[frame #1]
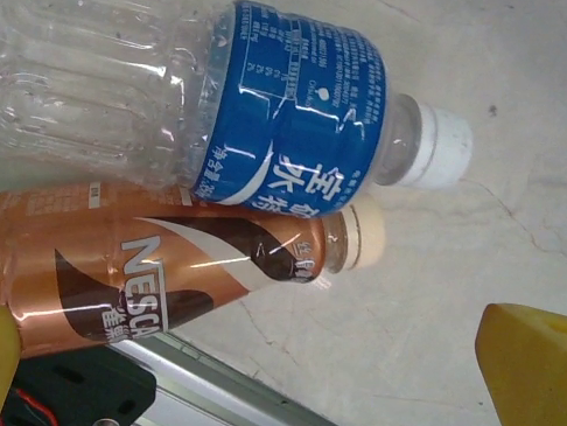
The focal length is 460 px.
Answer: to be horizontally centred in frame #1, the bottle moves right.
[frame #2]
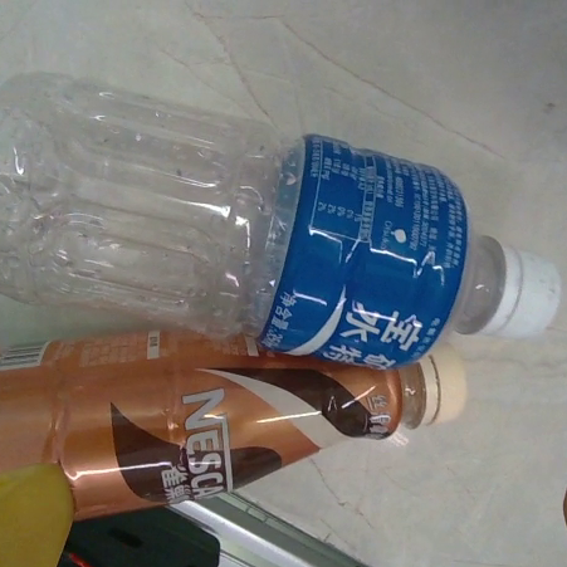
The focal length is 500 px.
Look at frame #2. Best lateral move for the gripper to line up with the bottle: left.
